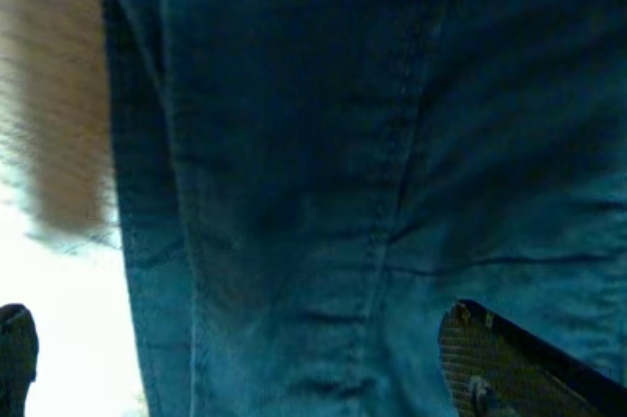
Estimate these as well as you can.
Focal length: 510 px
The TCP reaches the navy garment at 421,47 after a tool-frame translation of 0.041 metres right, 0.043 metres up and 0.041 metres forward.
